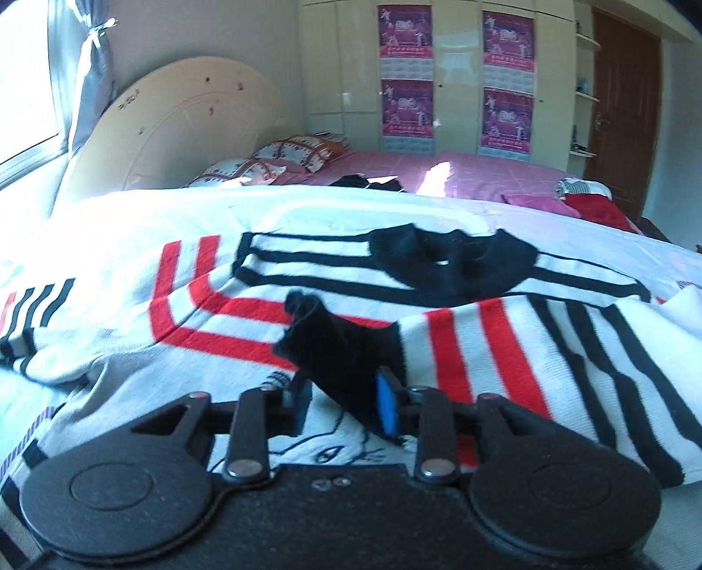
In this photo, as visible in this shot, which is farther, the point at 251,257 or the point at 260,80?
the point at 260,80

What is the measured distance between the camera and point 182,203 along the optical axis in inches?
17.36

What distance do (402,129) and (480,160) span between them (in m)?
0.84

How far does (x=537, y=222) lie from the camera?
32.9 centimetres

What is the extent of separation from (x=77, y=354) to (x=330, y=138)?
93.54 inches

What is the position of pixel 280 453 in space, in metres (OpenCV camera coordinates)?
(-0.031, 0.074, 0.144)

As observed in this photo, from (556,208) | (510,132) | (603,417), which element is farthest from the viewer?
(510,132)

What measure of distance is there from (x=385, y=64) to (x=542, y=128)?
1224mm

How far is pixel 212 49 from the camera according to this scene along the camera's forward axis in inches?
46.81

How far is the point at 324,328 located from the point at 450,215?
0.866 feet

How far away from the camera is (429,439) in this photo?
0.221 feet

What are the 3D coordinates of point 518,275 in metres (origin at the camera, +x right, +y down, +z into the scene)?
(0.142, -0.020, 0.242)

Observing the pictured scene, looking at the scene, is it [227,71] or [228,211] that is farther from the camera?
[227,71]

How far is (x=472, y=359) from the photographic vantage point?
0.17m

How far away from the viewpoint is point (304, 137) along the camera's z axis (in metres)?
1.62

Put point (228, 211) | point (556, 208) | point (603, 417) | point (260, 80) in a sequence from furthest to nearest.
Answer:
point (260, 80) → point (556, 208) → point (228, 211) → point (603, 417)

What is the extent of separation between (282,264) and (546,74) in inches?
98.64

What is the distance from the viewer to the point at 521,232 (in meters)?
0.31

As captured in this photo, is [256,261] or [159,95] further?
[159,95]

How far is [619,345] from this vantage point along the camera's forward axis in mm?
163

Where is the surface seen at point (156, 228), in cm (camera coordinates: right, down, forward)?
(-24.7, -9.3, 37.4)

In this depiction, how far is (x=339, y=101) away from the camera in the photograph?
7.038 ft

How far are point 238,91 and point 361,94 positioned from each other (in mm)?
1046
